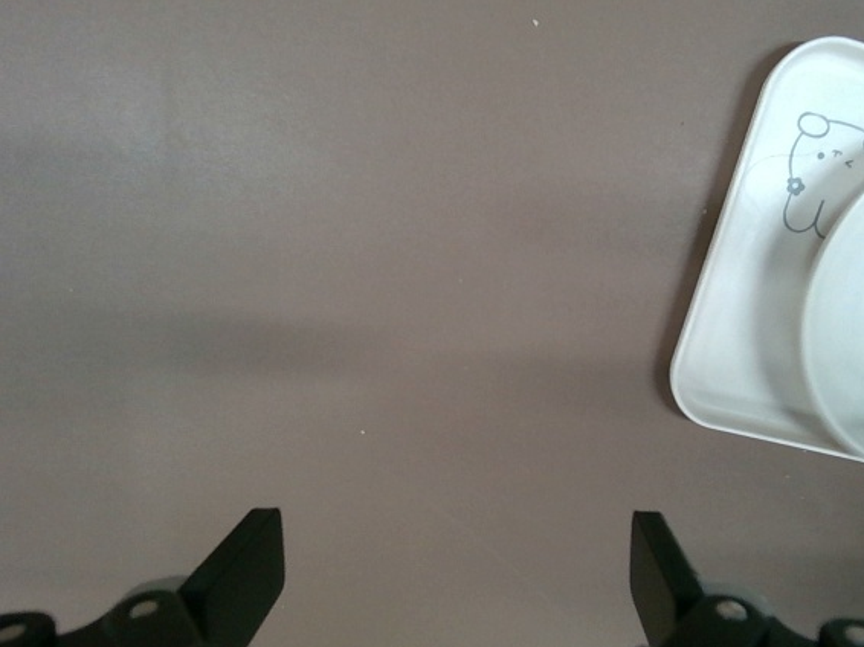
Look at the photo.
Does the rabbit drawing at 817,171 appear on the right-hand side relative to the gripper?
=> yes
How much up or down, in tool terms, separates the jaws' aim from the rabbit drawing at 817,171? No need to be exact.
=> up by 13 cm
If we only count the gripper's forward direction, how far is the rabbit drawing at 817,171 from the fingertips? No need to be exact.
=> 18 cm
